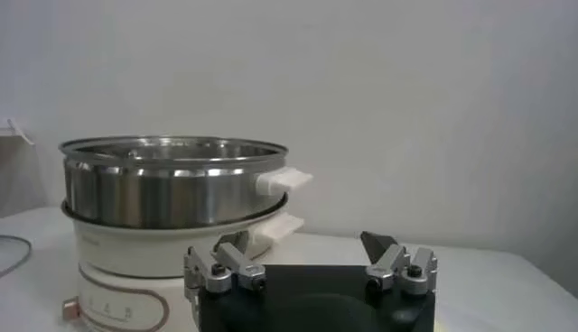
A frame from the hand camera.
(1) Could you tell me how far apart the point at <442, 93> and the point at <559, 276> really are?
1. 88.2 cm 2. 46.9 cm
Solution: 2. 46.9 cm
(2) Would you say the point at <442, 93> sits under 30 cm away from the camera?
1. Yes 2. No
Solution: 2. No
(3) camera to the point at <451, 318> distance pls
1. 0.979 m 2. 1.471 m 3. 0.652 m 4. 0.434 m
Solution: 4. 0.434 m
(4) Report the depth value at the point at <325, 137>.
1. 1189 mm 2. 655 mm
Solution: 2. 655 mm
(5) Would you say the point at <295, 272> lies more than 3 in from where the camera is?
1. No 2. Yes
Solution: 2. Yes
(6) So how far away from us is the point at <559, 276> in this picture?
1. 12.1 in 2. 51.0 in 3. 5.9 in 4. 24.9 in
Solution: 4. 24.9 in
